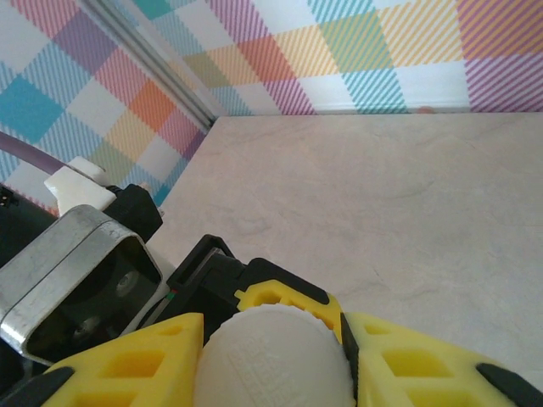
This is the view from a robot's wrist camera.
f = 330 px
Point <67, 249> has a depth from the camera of 9.5 centimeters.
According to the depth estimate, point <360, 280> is 41.0 centimeters from the camera.
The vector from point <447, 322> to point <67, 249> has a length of 35.9 centimeters.
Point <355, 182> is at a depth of 49.4 centimeters.
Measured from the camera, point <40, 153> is 13.7 centimeters away.
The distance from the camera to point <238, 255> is 54.0 centimeters.
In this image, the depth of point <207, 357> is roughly 8.1 centimeters.
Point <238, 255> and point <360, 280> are 20.7 centimeters apart.
